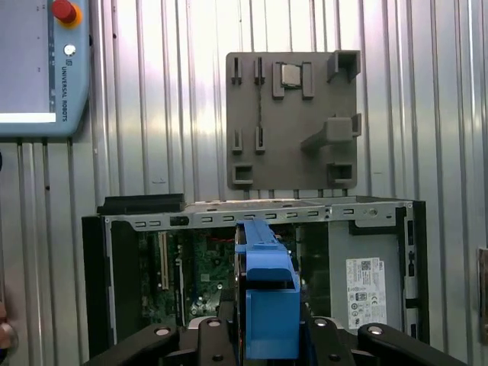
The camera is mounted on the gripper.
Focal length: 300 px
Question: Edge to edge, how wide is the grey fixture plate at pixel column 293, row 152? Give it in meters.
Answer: 0.204m, roughly.

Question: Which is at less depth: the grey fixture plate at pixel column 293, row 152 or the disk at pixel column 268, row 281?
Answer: I'd say the disk.

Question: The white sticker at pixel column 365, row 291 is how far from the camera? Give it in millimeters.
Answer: 331mm or so.

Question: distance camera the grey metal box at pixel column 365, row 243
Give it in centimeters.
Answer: It's roughly 33.1cm from the lens.

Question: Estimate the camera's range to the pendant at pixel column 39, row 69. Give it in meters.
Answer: Roughly 0.449m.

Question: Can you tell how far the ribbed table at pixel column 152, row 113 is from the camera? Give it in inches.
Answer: Roughly 19.0in from the viewpoint.

